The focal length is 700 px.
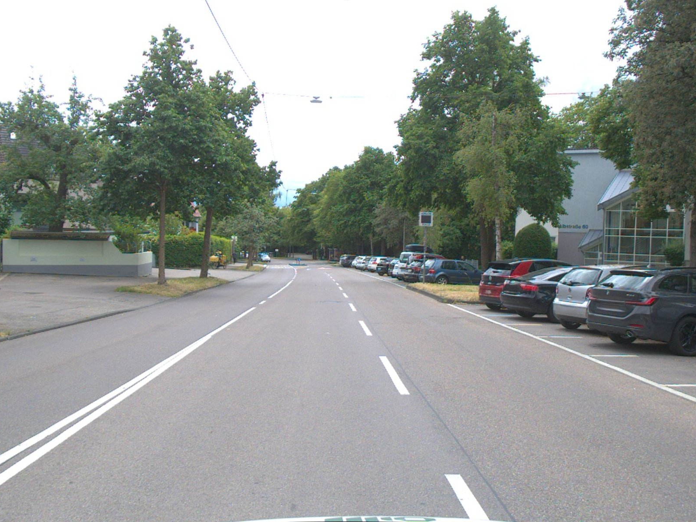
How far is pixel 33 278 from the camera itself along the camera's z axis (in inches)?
1249

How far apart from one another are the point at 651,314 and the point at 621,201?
118 feet

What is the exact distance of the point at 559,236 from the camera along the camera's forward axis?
53725 mm

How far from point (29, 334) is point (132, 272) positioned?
2550 cm

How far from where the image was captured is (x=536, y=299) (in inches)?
681

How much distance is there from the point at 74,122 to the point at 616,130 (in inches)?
1054

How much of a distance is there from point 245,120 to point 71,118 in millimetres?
9288

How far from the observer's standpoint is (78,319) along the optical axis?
52.9ft

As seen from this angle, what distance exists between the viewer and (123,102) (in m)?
27.6

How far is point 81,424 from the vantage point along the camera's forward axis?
6.39 metres

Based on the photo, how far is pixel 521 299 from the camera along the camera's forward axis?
17.6 metres

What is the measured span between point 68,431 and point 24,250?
1277 inches

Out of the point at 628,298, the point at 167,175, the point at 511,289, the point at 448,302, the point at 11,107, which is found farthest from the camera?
the point at 11,107

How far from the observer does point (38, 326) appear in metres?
14.4

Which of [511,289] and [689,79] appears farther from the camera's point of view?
[511,289]

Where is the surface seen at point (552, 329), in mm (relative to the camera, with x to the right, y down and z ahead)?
(4448, 1431, 15298)

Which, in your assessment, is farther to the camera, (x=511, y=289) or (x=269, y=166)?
(x=269, y=166)

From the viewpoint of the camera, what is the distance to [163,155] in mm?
25101

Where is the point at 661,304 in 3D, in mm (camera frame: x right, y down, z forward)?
(5241, 692, 11762)

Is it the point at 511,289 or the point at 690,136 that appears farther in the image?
the point at 511,289

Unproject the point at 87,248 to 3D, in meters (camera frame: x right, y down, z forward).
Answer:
(-13.75, -0.63, 36.98)

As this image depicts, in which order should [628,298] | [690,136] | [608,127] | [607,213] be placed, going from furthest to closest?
1. [607,213]
2. [608,127]
3. [690,136]
4. [628,298]

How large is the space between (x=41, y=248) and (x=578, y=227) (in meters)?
37.3
